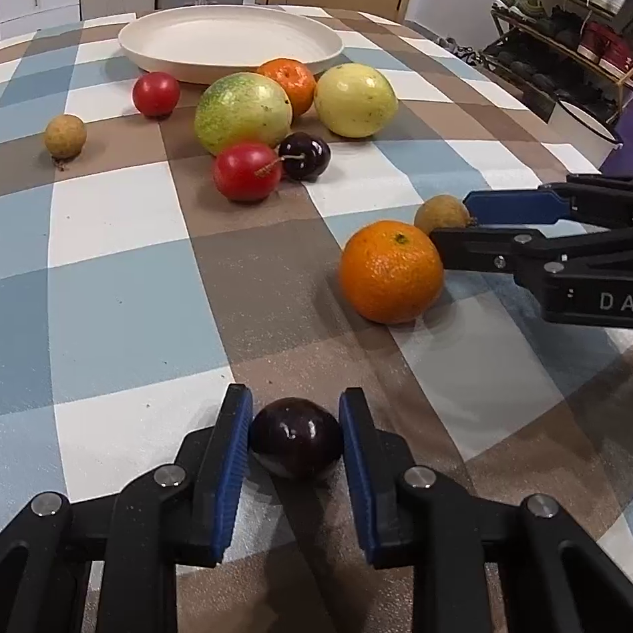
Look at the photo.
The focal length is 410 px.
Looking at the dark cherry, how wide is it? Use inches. Approximately 0.9 in
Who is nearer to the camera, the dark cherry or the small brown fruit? The dark cherry
